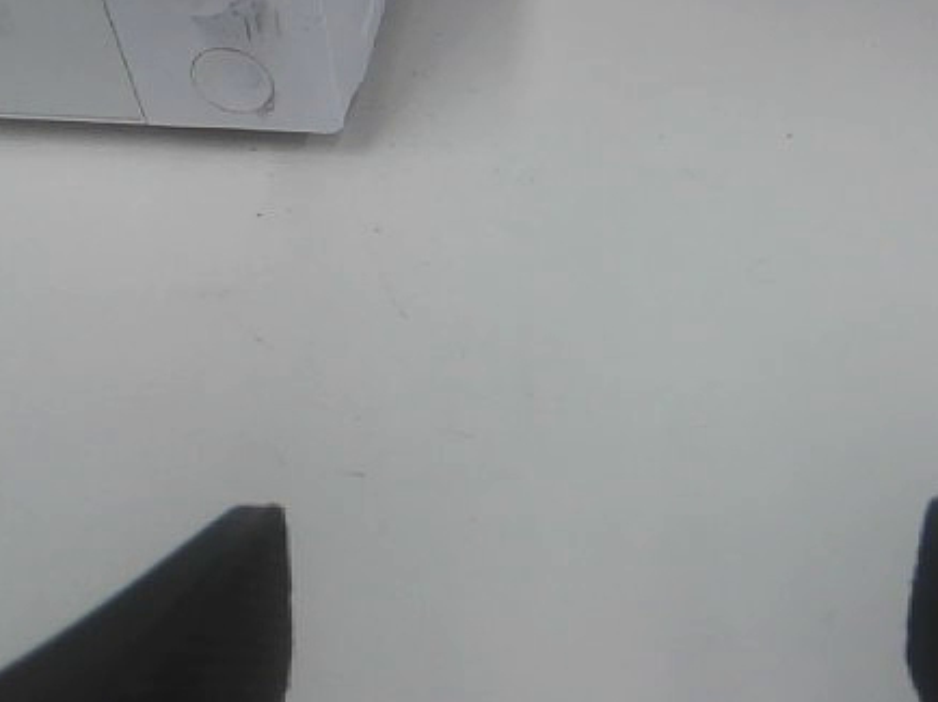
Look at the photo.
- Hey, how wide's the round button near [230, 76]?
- 3.6cm
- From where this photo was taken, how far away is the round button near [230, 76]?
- 49.6cm
